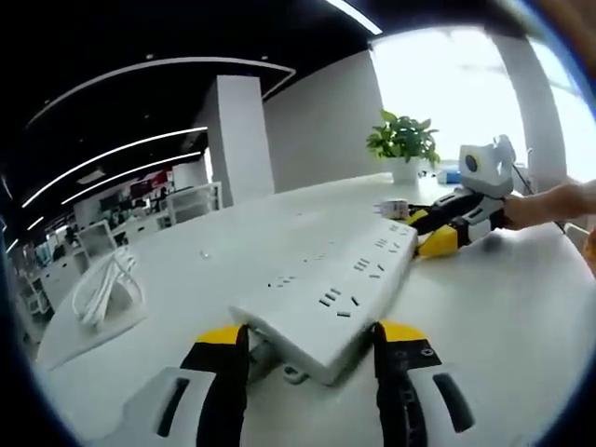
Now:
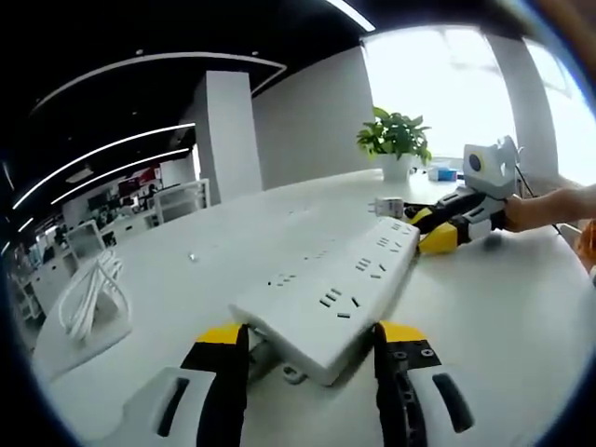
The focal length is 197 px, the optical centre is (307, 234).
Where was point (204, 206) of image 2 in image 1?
[216, 208]
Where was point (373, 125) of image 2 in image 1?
[382, 129]
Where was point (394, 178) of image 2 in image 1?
[403, 181]
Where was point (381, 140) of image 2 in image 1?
[390, 143]
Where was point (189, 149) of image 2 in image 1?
[201, 153]
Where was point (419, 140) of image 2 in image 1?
[427, 143]
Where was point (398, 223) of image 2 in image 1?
[395, 224]
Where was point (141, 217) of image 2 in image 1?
[153, 218]
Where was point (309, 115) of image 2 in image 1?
[320, 119]
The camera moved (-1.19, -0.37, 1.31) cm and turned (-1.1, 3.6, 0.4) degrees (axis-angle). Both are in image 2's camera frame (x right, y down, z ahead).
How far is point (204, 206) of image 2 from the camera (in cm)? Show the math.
In image 1: (216, 208)
Lens distortion: too large to triangulate
Depth by eye ≈ 133.3 cm
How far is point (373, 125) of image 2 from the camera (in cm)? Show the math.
In image 1: (382, 129)
Lens distortion: too large to triangulate
Depth by eye ≈ 79.8 cm
